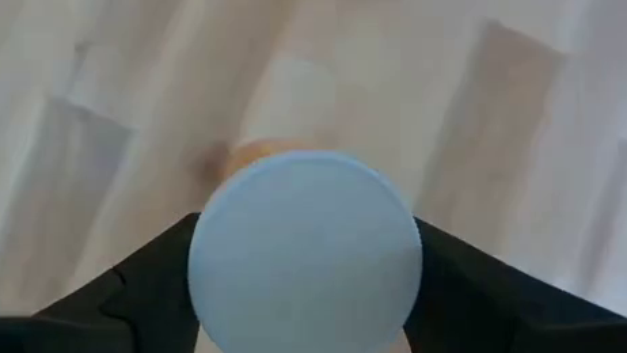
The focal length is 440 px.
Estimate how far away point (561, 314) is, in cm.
5.8
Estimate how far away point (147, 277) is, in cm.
7.1
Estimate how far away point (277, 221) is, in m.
0.082
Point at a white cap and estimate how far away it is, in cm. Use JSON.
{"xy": [307, 255], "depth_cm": 8.2}
